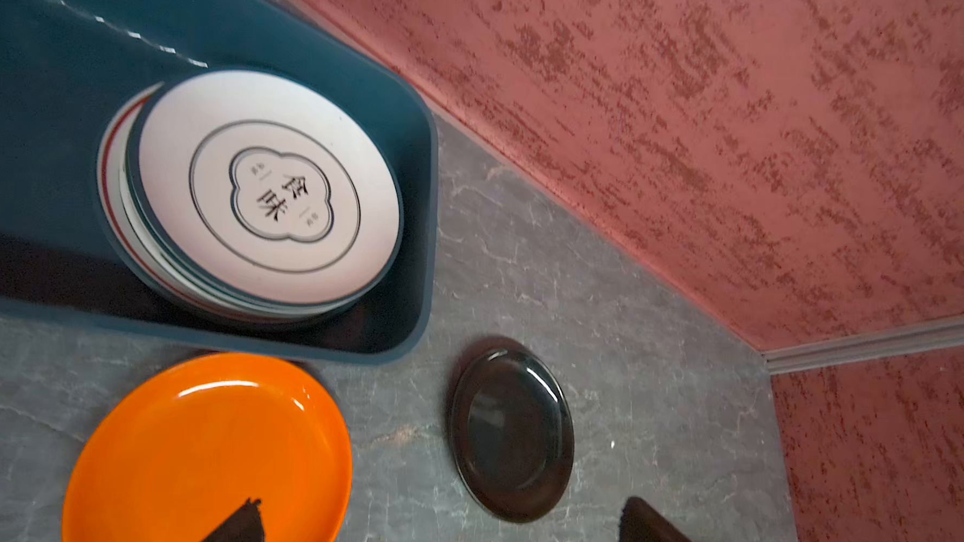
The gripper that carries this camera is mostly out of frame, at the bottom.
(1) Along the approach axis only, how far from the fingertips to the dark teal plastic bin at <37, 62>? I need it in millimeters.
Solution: Around 231 mm to go.
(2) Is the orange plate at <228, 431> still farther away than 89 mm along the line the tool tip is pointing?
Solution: yes
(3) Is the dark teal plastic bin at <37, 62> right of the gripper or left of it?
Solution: The dark teal plastic bin at <37, 62>? left.
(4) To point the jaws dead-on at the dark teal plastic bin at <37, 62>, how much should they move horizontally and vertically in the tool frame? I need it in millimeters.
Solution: Go 269 mm to the left and 119 mm up.
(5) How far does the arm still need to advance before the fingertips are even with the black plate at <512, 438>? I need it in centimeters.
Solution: The black plate at <512, 438> is 20.1 cm ahead.
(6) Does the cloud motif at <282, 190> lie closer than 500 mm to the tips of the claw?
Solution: yes
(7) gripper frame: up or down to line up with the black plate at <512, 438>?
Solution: In gripper coordinates, the vertical direction toward the black plate at <512, 438> is down.
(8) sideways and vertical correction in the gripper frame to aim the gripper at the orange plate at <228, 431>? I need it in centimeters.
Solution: The sideways and vertical offset from the gripper's axis to the orange plate at <228, 431> is 13.8 cm to the left and 8.3 cm down.
